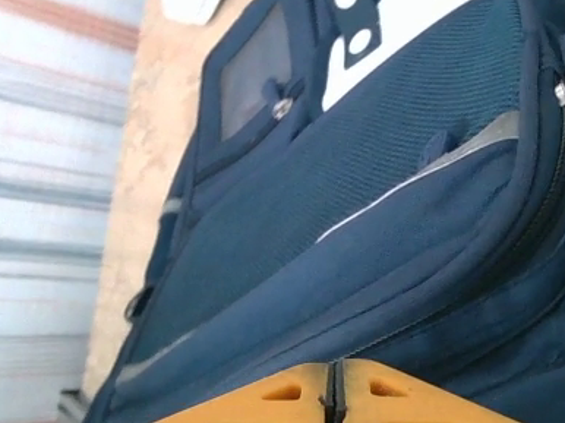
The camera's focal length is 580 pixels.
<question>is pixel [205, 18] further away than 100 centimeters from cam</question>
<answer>No.</answer>
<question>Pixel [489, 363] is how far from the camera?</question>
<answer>15.7 centimeters.</answer>
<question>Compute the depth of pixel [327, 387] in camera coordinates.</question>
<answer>8.1 centimeters.</answer>
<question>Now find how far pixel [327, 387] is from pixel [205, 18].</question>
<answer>55.4 centimeters.</answer>
